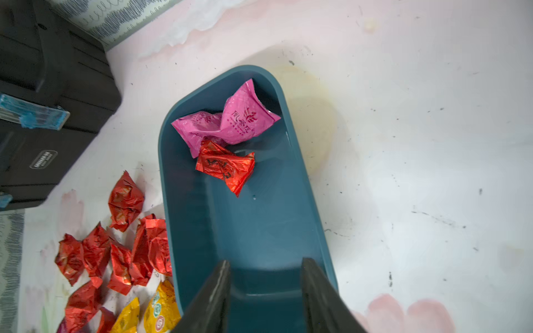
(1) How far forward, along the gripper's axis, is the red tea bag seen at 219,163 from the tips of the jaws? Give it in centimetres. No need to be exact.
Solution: 15 cm
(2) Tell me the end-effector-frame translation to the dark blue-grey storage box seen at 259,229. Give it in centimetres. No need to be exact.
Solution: 1 cm to the left, then 9 cm down, then 12 cm forward
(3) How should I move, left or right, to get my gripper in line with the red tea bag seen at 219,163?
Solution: left
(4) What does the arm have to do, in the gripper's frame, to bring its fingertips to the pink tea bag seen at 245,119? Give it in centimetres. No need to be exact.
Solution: 2 cm to the left, then 3 cm up, then 15 cm forward
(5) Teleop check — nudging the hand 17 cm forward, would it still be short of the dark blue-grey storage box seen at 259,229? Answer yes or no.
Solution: no
